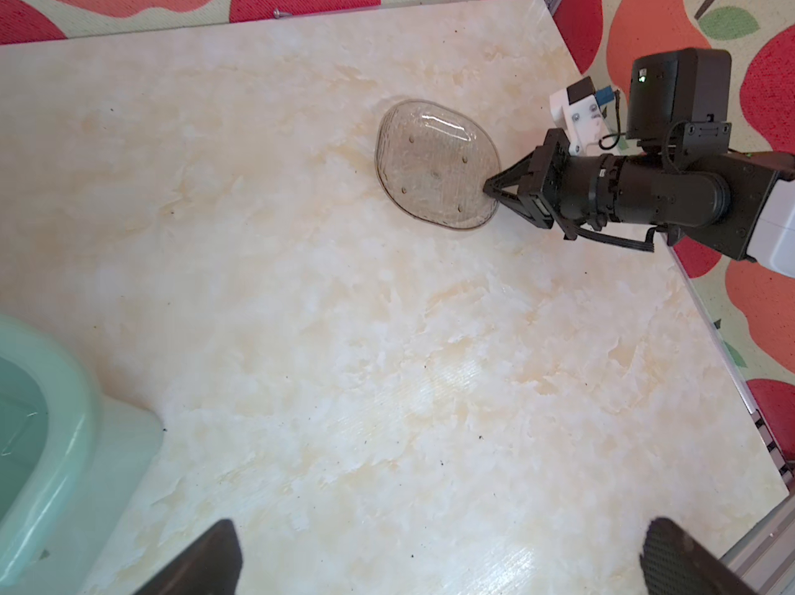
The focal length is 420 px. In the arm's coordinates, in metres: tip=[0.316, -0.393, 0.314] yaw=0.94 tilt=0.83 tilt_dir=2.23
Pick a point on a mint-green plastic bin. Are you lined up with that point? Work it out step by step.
Mint-green plastic bin: at (51, 399)
Going straight down, the gripper lands at: (343, 472)
Error right in the image: about -0.131 m
Error up in the image: about 0.037 m
Image right, in the arm's axes = (cos(yaw), sin(yaw)) = (cos(0.94), sin(0.94)) = (0.590, 0.808)
Image up, in the arm's axes = (-sin(yaw), cos(yaw)) = (-0.808, 0.590)
Move = error right * image right + error up * image up = -0.131 * (0.590, 0.808) + 0.037 * (-0.808, 0.590) = (-0.107, -0.084) m
New position = tip + move = (0.316, -0.393) + (-0.107, -0.084) = (0.209, -0.477) m
Distance to move = sqrt((-0.107)^2 + (-0.084)^2) = 0.136 m
Lined up (within 0.02 m)? 0.136 >= 0.02, so no
